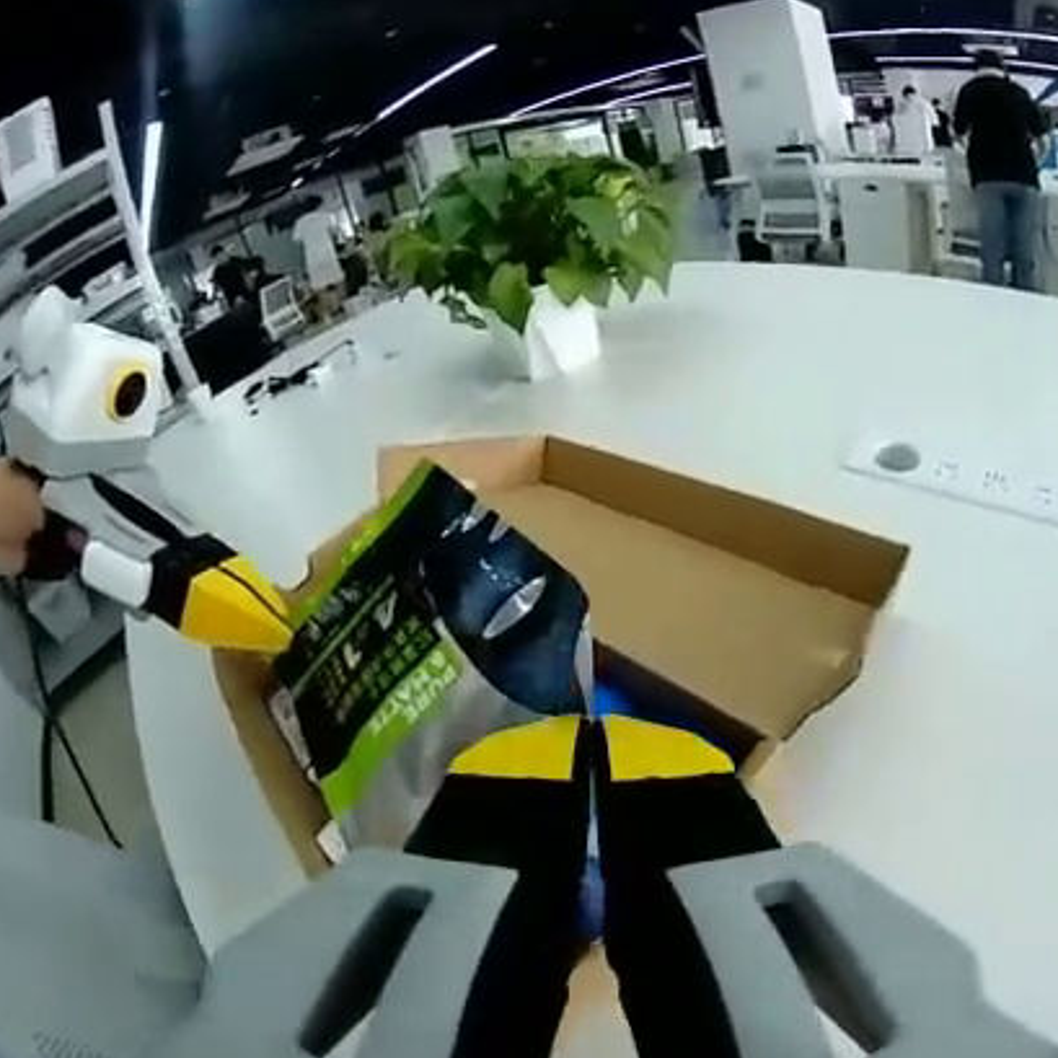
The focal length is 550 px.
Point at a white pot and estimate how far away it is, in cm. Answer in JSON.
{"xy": [557, 345], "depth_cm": 68.2}
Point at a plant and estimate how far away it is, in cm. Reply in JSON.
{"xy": [575, 228], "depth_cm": 56.8}
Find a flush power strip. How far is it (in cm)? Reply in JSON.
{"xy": [979, 482], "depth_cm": 34.9}
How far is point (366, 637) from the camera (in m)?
0.18
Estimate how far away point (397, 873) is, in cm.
5.2
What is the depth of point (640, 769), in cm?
8.3
